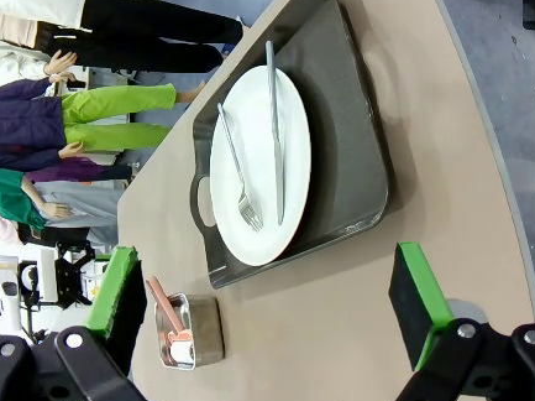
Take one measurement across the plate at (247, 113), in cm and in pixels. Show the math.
Real span ~ 25.8 cm
Edges: (260, 67), (260, 265)
Span in the image = 265 - 67 = 198 px
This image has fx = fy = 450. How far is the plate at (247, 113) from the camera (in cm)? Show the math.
Depth = focal length * real span / span in the image = 450 * 25.8 / 198 = 58.6 cm
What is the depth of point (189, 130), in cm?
85.3
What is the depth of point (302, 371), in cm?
48.9
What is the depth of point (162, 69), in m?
2.337
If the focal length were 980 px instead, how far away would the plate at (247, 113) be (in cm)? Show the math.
Depth = focal length * real span / span in the image = 980 * 25.8 / 198 = 127.7 cm
